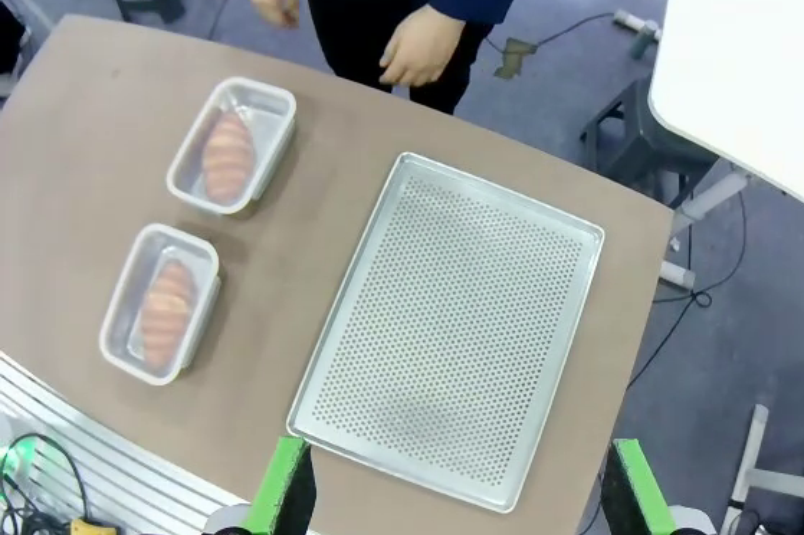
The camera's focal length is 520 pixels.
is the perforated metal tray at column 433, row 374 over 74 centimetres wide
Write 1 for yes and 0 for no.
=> 0
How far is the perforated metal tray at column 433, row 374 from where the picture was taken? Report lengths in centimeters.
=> around 65.7 centimetres
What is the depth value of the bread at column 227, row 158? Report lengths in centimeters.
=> around 67.5 centimetres
